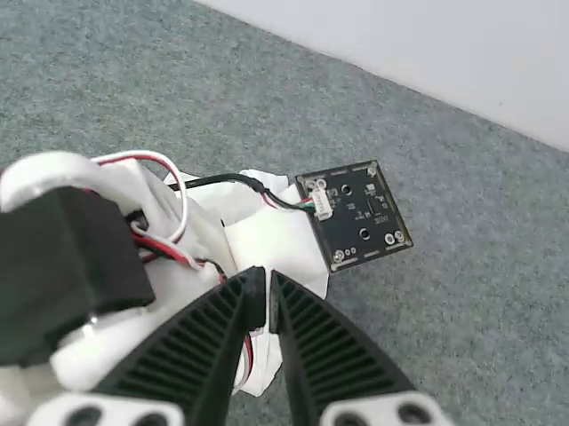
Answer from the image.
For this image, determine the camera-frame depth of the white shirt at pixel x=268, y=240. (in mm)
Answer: 155
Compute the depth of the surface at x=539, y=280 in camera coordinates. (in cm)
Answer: 46.2
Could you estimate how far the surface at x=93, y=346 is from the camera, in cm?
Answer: 8.7
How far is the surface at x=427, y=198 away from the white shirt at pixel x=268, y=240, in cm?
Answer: 34.8
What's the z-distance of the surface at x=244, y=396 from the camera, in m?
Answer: 0.325
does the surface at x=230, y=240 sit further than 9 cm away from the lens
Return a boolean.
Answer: True
